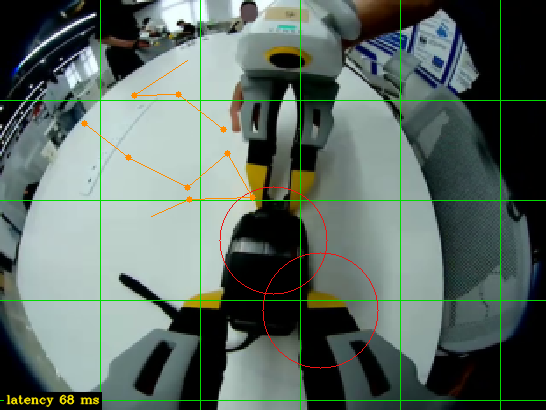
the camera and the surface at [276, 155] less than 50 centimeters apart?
yes
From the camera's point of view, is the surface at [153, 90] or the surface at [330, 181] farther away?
the surface at [153, 90]
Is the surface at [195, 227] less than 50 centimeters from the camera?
yes
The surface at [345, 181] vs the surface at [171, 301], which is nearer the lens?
the surface at [171, 301]
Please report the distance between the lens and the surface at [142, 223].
18.5 centimeters
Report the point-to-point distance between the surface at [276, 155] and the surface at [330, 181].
7.7 centimeters
